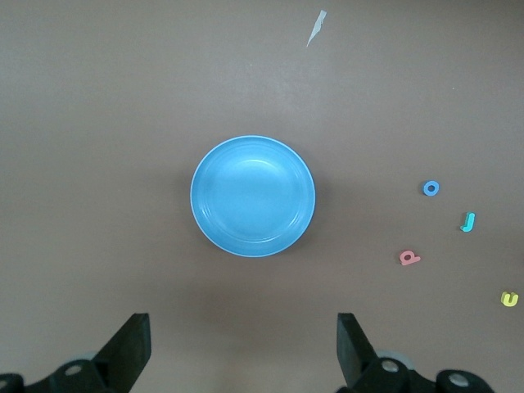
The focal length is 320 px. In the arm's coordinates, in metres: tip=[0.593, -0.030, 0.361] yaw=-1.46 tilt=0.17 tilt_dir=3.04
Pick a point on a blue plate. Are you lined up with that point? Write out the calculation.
Blue plate: pixel (251, 186)
Spot straight below the gripper: (266, 181)
Error right in the picture: about -0.024 m
Error up in the picture: about -0.007 m
Picture right, in the arm's axes = (cos(yaw), sin(yaw)) = (cos(-1.46), sin(-1.46)) = (0.111, -0.994)
Picture up, in the arm's axes = (-sin(yaw), cos(yaw)) = (0.994, 0.111)
Move = error right * picture right + error up * picture up = -0.024 * (0.111, -0.994) + (-0.007) * (0.994, 0.111) = (-0.010, 0.023) m
Goal = tip + move = (0.593, -0.030) + (-0.010, 0.023) = (0.583, -0.007) m
Length of the move = sqrt((-0.010)^2 + 0.023^2) = 0.025 m
Lined up (within 0.02 m)? 0.025 >= 0.02, so no
